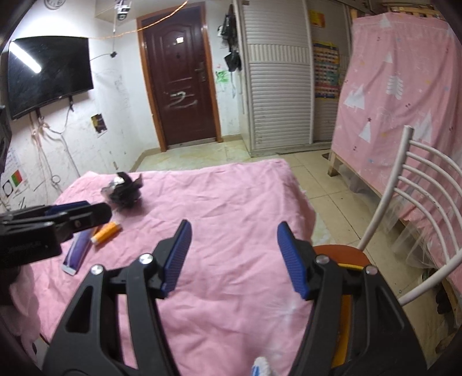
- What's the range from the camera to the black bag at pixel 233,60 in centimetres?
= 139.1
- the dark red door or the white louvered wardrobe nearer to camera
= white louvered wardrobe
